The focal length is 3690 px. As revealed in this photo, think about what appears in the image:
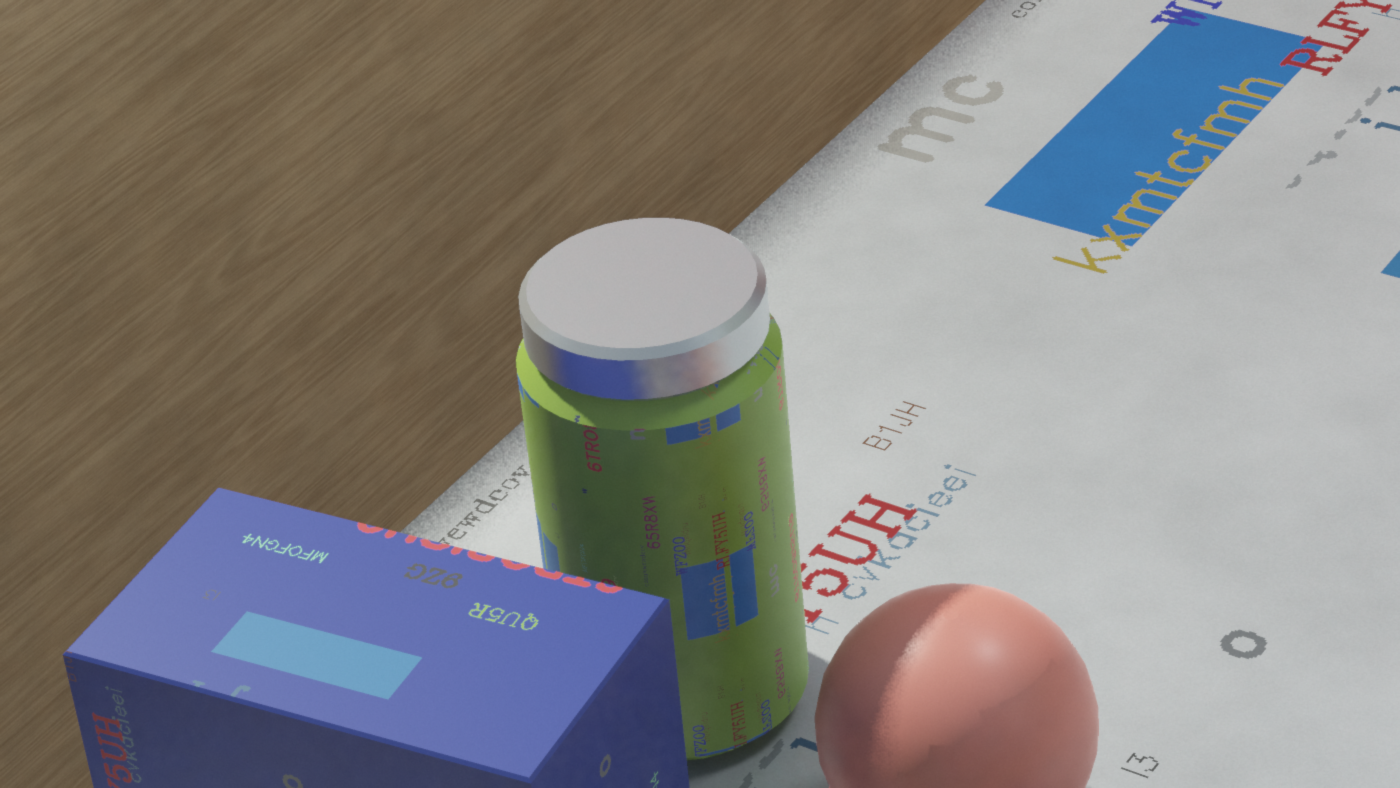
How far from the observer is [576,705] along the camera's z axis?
0.806 meters

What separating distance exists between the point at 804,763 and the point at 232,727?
0.158m

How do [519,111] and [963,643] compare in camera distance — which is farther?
[519,111]

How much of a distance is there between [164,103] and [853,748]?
47.0 centimetres

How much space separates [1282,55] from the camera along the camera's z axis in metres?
1.167

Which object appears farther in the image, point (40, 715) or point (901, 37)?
point (901, 37)

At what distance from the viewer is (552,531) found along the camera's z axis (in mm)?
885

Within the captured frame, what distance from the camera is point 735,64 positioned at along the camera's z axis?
1.533 m

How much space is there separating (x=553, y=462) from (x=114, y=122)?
387mm

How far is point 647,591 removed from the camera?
878 millimetres

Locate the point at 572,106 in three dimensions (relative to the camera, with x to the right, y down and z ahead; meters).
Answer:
(-0.050, -0.112, 1.437)

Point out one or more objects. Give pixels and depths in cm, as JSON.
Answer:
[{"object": "jar", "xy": [671, 455], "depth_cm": 85.4}]

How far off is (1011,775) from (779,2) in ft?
2.481

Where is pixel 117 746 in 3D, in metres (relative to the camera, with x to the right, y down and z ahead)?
(-0.134, 0.081, 0.846)

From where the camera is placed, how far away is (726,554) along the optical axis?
87.6cm

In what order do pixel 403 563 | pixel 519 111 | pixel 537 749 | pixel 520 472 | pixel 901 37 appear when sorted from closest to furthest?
pixel 537 749 < pixel 403 563 < pixel 520 472 < pixel 519 111 < pixel 901 37

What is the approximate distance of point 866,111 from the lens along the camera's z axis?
1.159 m

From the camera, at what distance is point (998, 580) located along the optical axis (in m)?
0.964
